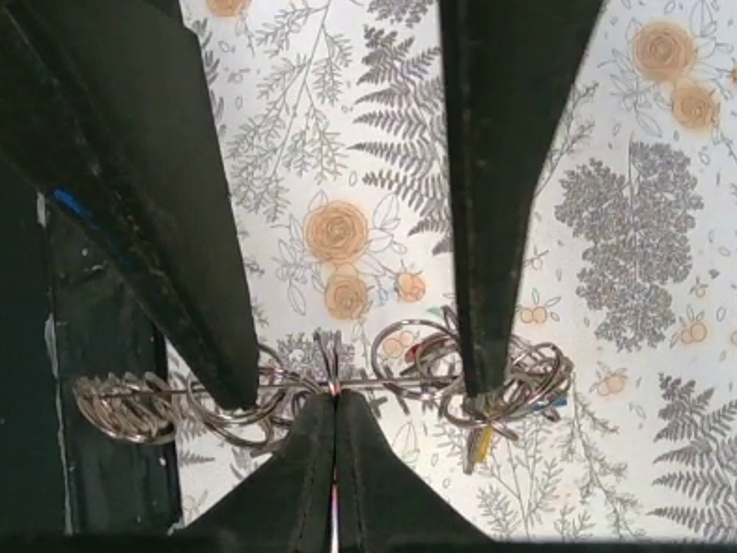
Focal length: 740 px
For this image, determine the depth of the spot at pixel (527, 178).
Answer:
Around 86 millimetres.
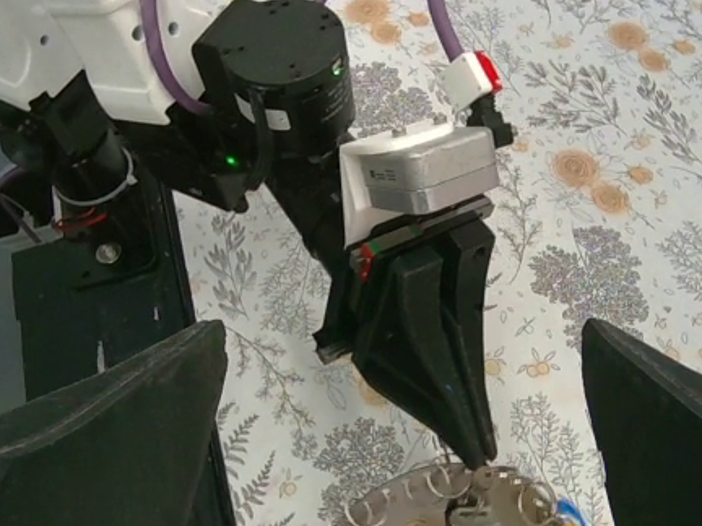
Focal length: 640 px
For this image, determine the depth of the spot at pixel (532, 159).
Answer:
Around 544 millimetres.
